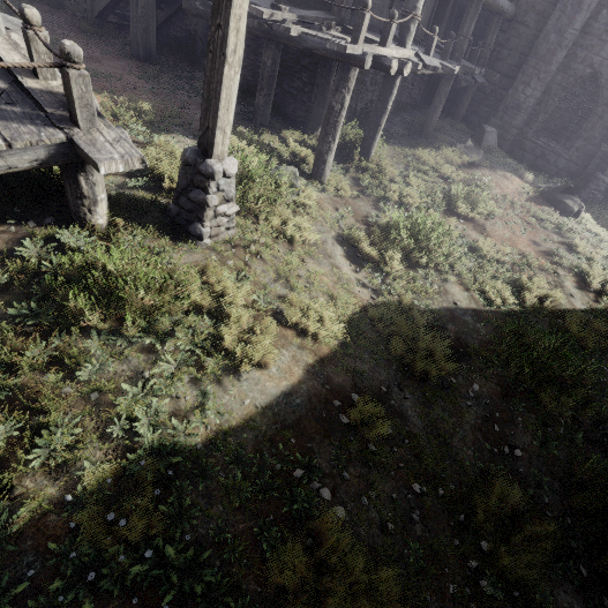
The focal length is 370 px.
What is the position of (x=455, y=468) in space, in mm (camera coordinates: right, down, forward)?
(1912, 2063, 4672)

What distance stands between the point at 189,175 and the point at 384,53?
18.9 ft

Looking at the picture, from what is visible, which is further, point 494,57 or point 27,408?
point 494,57

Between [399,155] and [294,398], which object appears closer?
[294,398]

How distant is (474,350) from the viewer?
624cm

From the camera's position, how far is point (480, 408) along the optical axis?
5.50 m

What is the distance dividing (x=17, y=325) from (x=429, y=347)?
16.9 feet

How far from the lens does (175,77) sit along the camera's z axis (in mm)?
10192

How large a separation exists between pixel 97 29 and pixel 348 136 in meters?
8.53

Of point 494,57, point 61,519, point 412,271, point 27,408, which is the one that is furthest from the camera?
point 494,57

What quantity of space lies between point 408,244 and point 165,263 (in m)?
4.81

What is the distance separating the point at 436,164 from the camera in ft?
39.0

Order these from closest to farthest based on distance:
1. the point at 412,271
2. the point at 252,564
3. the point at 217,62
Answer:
the point at 252,564 < the point at 217,62 < the point at 412,271

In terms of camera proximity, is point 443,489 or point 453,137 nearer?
point 443,489

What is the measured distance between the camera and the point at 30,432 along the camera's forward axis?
3068 mm

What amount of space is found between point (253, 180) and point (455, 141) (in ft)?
36.7

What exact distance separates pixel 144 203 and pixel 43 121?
172 cm

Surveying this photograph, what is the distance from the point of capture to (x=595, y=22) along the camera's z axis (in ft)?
45.0

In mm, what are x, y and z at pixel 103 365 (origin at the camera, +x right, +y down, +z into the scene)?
(-1856, 558, 3561)

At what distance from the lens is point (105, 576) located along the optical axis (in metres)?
2.60

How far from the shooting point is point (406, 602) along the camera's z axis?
298 cm

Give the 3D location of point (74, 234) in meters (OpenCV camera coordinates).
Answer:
(-2.74, -0.84, 4.53)

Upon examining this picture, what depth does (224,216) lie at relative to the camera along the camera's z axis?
5.39 m
